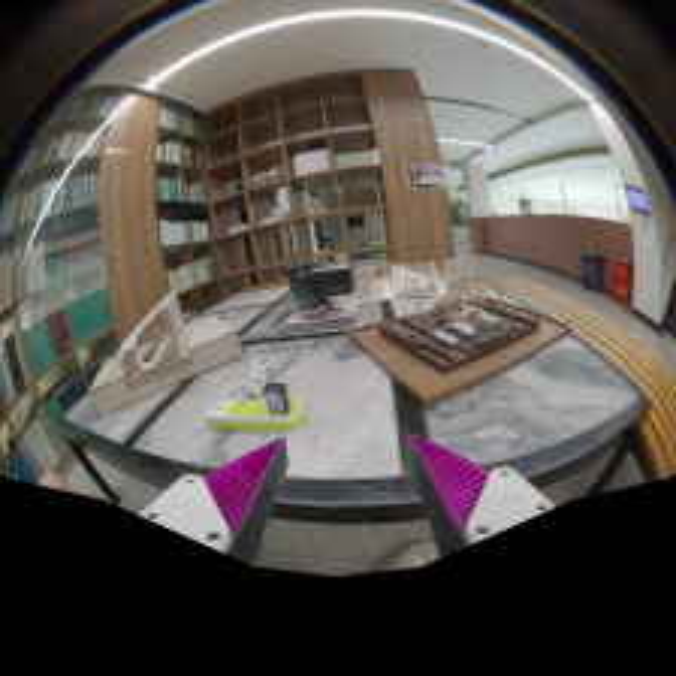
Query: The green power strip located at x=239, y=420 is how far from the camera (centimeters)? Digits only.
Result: 45.6
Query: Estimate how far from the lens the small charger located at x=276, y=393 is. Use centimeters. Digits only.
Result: 43.2
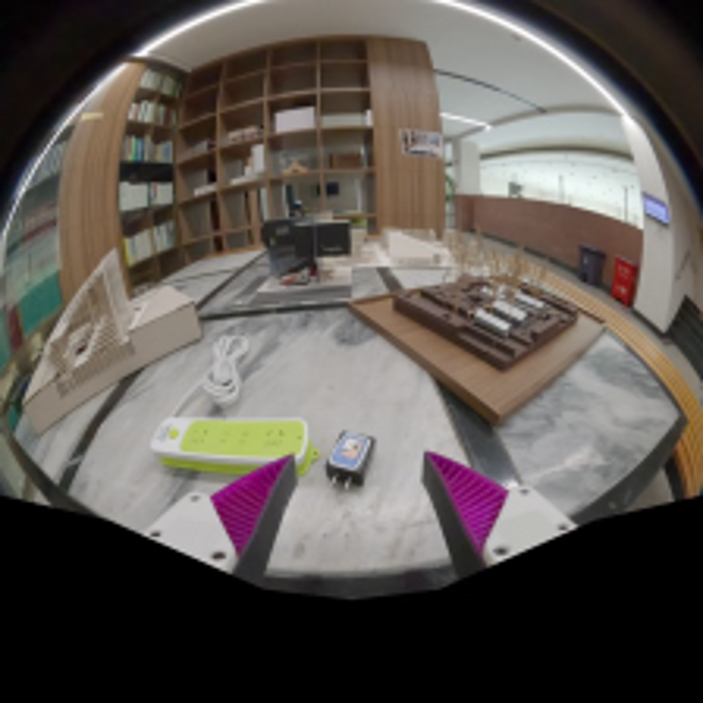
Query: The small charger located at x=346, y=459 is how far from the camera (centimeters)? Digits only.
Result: 24.7
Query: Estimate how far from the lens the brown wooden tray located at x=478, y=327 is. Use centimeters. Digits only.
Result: 46.8
